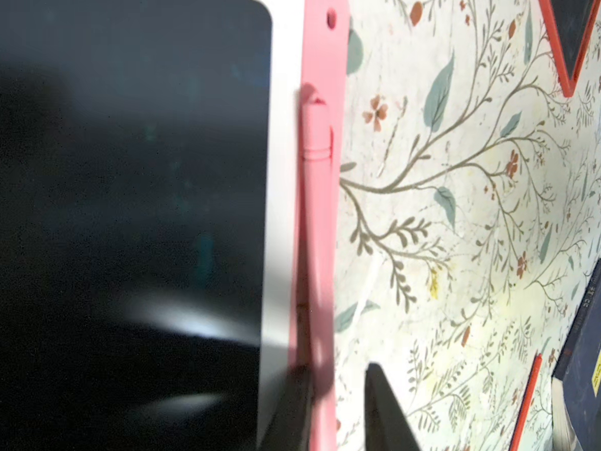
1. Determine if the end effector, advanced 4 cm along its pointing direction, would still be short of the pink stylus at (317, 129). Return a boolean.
False
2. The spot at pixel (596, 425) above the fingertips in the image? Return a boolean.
False
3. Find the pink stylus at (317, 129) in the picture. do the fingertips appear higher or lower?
Lower
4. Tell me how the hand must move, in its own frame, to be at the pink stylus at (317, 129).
Left: 0.5 cm; up: 6.2 cm; forward: 1.9 cm
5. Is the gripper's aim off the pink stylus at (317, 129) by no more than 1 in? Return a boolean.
False
